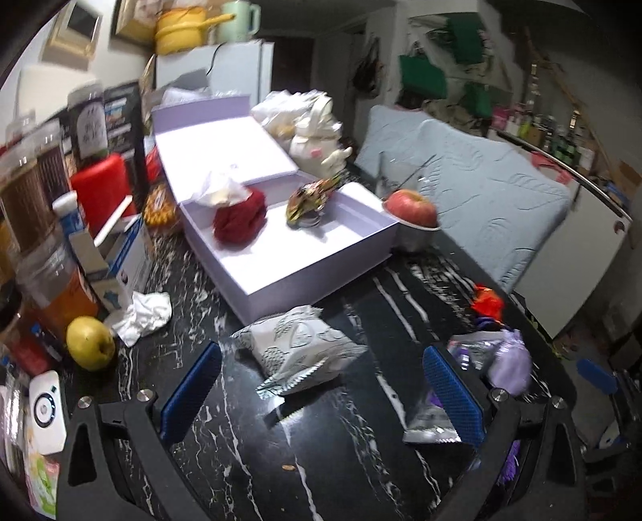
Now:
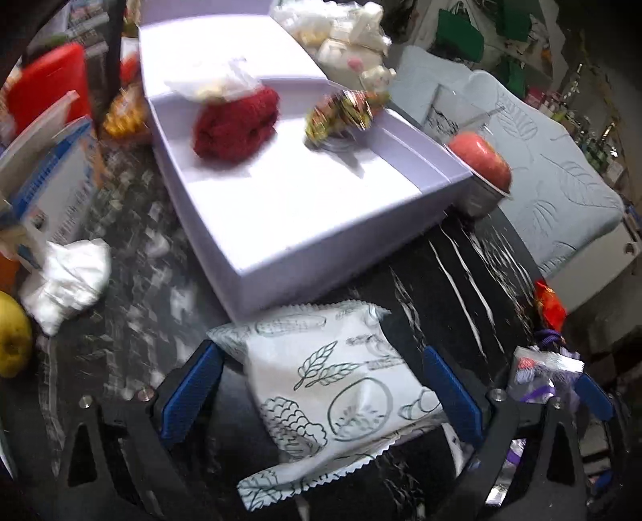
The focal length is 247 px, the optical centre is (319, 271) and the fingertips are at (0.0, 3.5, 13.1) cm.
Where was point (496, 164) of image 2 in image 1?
[417, 209]
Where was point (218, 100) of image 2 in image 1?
[225, 205]
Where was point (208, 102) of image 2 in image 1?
[219, 207]
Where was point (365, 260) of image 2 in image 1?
[324, 294]
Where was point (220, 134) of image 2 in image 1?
[231, 228]
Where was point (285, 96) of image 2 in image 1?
[270, 190]
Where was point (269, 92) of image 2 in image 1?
[257, 195]
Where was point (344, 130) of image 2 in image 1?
[312, 210]
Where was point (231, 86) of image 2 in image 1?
[232, 196]
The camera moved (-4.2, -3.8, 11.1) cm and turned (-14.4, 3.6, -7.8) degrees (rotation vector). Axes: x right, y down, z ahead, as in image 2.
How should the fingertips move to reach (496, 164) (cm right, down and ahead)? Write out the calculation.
In image 1: (417, 209)
Lens distortion: too large to triangulate
Depth by eye ≈ 17.4 cm
Right of the camera ≈ 16.9 cm
Down from the camera ≈ -10.2 cm
From the fingertips = (right, down, depth) − fingertips = (16.9, -10.2, 17.4) − (0.0, 3.5, 13.1) = (16.9, -13.7, 4.3) cm
Would the fingertips close on that exact spot? no
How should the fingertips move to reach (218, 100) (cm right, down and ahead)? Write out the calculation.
In image 1: (225, 205)
Lens distortion: too large to triangulate
Depth by eye ≈ 14.7 cm
Right of the camera ≈ -7.9 cm
Down from the camera ≈ -13.4 cm
From the fingertips = (right, down, depth) − fingertips = (-7.9, -13.4, 14.7) − (0.0, 3.5, 13.1) = (-7.9, -16.9, 1.6) cm
Would the fingertips close on that exact spot? no
